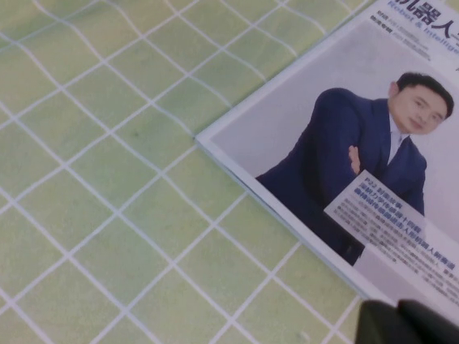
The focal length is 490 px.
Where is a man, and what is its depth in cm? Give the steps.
Pixel: (355, 134)
Opposite edges: (315, 105), (423, 197)
Size in pixels = √((423 - 315)² + (197 - 105)²) = 142 px
True size ≈ 10.0 cm
Distance from the camera = focal length · true size / size in pixels = 490 · 10.0 / 142 = 34.5 cm
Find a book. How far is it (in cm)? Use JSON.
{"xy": [344, 145], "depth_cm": 35.2}
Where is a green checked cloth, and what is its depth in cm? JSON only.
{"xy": [108, 261], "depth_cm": 28.9}
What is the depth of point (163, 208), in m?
0.31
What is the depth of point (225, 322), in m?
0.28
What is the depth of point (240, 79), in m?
0.36
